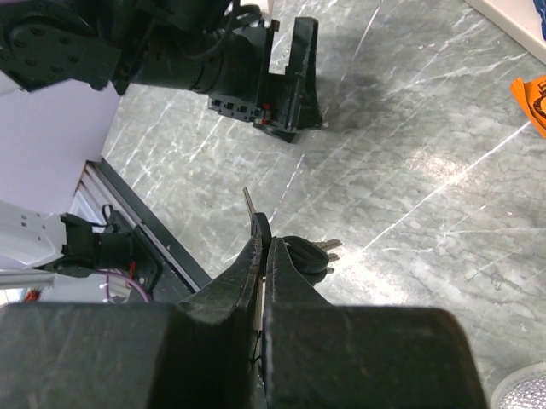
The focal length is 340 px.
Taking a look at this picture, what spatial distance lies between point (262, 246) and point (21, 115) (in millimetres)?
730

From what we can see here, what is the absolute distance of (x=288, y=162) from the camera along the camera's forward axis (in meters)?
0.41

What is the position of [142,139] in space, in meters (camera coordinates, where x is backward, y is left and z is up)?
(-0.636, 0.259, 0.121)

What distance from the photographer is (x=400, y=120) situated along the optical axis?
333 mm

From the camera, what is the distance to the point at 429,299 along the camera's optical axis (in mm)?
296

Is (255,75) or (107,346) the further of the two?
(255,75)

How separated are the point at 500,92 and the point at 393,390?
1.081ft

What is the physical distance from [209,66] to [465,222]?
253 mm

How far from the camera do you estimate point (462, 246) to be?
285 millimetres

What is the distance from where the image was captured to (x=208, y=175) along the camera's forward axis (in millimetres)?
503

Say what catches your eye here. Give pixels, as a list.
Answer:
- key (252,213)

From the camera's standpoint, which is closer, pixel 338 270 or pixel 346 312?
pixel 346 312

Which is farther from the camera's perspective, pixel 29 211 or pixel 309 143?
pixel 29 211

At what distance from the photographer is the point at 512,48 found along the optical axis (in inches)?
11.09

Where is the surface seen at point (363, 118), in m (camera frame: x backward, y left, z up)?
(-0.359, -0.091, 0.091)

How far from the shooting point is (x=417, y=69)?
0.33 metres

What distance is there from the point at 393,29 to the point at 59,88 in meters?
0.64

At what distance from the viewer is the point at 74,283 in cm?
73.4
